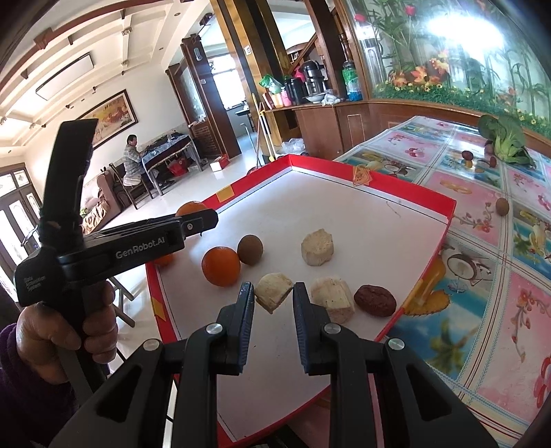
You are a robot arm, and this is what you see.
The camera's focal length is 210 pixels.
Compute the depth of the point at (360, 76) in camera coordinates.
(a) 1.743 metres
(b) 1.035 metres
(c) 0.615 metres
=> (b) 1.035 metres
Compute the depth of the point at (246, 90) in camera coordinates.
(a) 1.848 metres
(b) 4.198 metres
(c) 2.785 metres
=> (a) 1.848 metres
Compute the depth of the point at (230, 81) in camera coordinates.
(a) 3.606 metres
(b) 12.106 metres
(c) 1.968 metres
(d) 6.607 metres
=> (a) 3.606 metres
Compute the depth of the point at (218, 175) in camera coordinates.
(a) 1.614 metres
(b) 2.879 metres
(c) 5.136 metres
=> (b) 2.879 metres
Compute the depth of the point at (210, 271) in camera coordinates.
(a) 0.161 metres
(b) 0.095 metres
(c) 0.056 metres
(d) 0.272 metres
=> (a) 0.161 metres
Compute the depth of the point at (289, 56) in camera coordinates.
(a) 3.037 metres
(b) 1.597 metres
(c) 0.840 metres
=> (b) 1.597 metres
